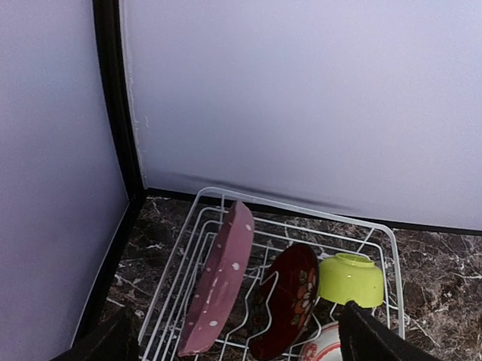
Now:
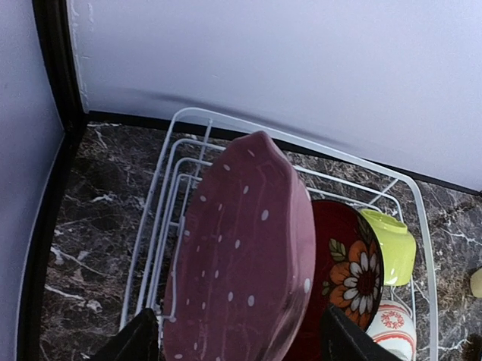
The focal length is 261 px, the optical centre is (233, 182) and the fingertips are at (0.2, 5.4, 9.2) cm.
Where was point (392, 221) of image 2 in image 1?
[364, 260]
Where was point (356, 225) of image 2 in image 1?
[311, 257]
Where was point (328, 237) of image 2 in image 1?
[299, 269]
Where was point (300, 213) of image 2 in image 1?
[235, 233]
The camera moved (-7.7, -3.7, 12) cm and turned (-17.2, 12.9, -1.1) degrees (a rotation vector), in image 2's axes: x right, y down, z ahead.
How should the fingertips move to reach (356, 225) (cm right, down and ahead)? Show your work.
Match in image 1: (311, 257)
Lens distortion: large, but it mostly cancels out here
Without the rotation = (311, 257) rotated by (17.2, -12.9, 1.1) degrees = (247, 176)
Disparity in x = 247 − 356 = -109 px
Pixels from centre = 247 − 233 = 14 px
Depth = (focal length × move right − pixels from centre × move ahead) ÷ disparity = (261 × (-7.7) − 14 × 12) ÷ (-109) = (-2009.7 − 168) ÷ (-109) = -2177.7 ÷ (-109) = 20.0 cm
Right of the camera ≈ 10.3 cm
Down from the camera ≈ 3.6 cm
Offset = (right, down, depth) − fingertips = (10.3, 3.6, 20.0) − (0.2, 5.4, 9.2) = (10.1, -1.8, 10.8) cm
Between the fingers? no
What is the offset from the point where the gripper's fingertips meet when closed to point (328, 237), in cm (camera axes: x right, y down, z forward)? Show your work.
Match in image 1: (299, 269)
Lens distortion: small
Without the rotation = (299, 269) rotated by (17.2, -12.9, 1.1) degrees = (236, 187)
Disparity in x = 236 − 328 = -92 px
Pixels from centre = 236 − 233 = 3 px
Depth = (focal length × move right − pixels from centre × move ahead) ÷ disparity = (261 × (-7.7) − 3 × 12) ÷ (-92) = (-2009.7 − 36) ÷ (-92) = -2045.7 ÷ (-92) = 22.2 cm
Right of the camera ≈ 8.6 cm
Down from the camera ≈ 4.9 cm
Offset = (right, down, depth) − fingertips = (8.6, 4.9, 22.2) − (0.2, 5.4, 9.2) = (8.4, -0.5, 13.0) cm
Between the fingers? no
